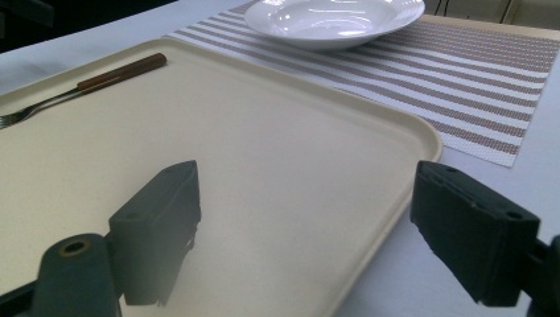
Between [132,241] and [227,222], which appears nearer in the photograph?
[132,241]

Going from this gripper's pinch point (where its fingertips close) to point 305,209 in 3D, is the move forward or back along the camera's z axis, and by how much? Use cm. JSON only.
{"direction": "forward", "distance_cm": 5.5}

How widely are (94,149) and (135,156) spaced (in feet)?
0.135

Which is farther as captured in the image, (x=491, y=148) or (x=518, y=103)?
(x=518, y=103)

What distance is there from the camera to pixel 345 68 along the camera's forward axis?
0.296 meters

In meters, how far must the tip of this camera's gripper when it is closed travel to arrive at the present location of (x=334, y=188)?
0.070

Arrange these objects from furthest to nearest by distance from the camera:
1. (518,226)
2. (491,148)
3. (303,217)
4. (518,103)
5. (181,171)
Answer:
(518,103) > (491,148) > (303,217) > (181,171) > (518,226)

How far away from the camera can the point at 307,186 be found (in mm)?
180

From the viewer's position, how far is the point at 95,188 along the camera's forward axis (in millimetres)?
197

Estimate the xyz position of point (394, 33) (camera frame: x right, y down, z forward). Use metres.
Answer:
(0.141, -0.153, 0.351)

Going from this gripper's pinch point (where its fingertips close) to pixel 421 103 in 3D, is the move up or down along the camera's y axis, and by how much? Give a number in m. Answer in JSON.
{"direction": "up", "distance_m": 0.052}

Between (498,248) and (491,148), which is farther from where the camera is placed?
(491,148)

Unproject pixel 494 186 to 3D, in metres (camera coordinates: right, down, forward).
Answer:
(0.128, 0.017, 0.169)

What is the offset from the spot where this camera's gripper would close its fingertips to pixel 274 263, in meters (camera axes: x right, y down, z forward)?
(-0.012, 0.046, 0.032)

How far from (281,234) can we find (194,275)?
49 mm

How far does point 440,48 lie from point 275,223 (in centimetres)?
28.1

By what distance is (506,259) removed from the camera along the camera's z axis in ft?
0.209

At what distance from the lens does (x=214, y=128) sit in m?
0.236

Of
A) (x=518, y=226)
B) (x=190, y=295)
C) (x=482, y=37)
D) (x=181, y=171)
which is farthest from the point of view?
(x=482, y=37)

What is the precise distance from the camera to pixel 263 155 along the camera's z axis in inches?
8.08

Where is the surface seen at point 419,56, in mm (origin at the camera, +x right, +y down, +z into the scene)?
(148, -108, 302)

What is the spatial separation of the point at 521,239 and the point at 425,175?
29mm

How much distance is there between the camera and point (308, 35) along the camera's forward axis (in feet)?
1.181

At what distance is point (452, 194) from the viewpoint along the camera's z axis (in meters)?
0.076

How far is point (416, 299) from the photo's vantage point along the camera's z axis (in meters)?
0.128

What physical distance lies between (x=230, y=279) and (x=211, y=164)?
87mm

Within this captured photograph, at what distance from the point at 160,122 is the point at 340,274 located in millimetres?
195
